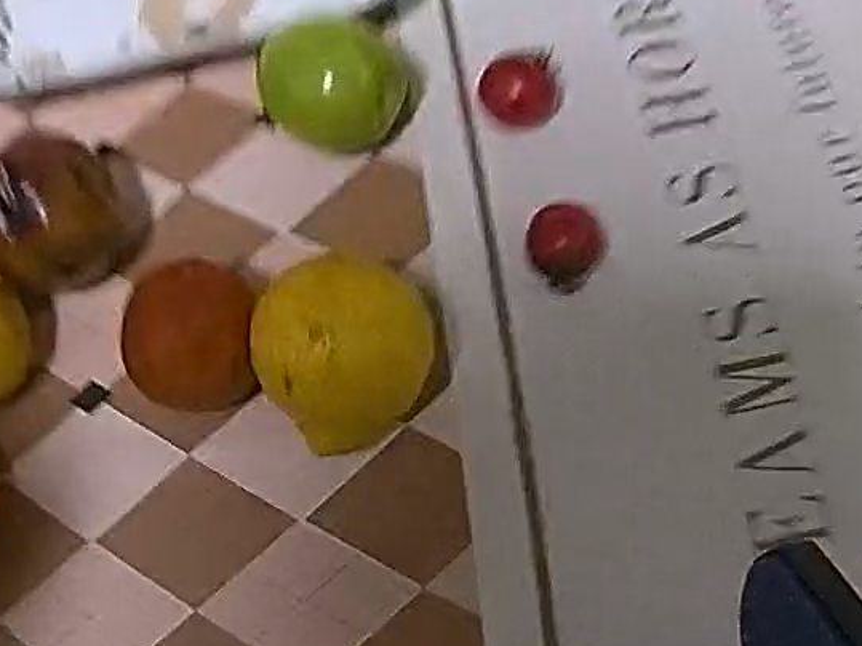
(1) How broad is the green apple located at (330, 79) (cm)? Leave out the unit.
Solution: 6.2
